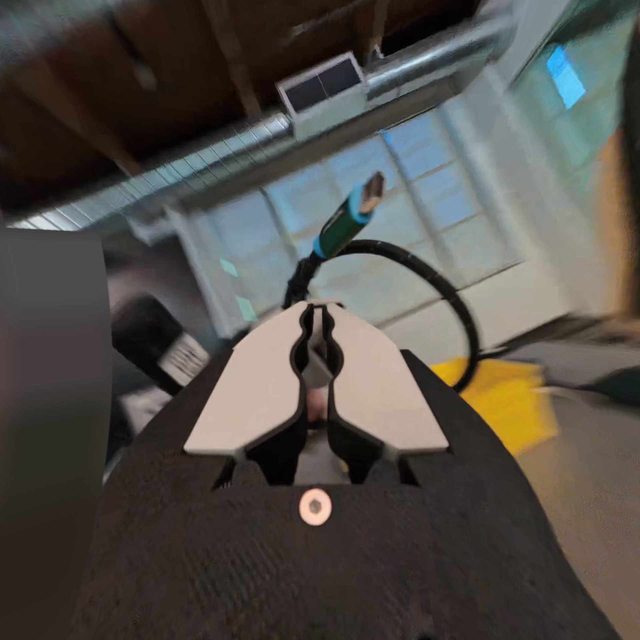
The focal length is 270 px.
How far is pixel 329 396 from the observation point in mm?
78

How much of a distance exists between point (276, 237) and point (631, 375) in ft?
9.843

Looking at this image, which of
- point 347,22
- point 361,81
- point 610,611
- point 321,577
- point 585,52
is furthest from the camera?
point 585,52

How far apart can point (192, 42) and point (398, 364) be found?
3.074 meters

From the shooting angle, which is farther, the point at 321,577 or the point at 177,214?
the point at 177,214

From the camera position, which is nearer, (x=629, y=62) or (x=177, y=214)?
(x=629, y=62)

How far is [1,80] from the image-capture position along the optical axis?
5.845 feet

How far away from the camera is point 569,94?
307.1cm

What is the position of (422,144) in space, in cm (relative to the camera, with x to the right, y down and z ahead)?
(118.4, -202.4, 309.1)

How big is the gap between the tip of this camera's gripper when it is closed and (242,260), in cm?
311.1

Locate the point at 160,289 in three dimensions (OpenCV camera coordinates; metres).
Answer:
(-1.636, -0.312, 2.749)

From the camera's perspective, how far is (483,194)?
10.018 ft

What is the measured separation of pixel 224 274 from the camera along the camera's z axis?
9.776 ft

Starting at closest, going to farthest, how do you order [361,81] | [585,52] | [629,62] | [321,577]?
1. [321,577]
2. [629,62]
3. [361,81]
4. [585,52]

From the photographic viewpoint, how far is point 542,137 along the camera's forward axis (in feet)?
8.956

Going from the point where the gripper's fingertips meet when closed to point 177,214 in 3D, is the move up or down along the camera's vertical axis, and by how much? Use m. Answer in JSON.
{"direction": "up", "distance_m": 1.050}

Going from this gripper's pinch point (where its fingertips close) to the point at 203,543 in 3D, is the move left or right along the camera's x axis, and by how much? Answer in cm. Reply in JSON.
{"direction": "left", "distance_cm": 1.8}

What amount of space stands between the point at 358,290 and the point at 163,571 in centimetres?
303.2

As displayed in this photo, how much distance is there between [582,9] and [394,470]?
181.22 inches

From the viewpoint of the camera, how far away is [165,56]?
2.065 m

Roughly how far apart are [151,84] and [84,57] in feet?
1.407

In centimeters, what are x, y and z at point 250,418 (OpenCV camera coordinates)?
(-1.9, 2.6, 7.1)

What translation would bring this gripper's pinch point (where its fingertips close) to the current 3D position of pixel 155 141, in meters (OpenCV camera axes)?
(-1.626, -1.759, 2.506)

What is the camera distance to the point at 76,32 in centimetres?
173.8

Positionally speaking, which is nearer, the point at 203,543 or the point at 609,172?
the point at 203,543

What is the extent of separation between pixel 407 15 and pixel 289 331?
12.978 feet

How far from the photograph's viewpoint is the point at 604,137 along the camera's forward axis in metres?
3.048
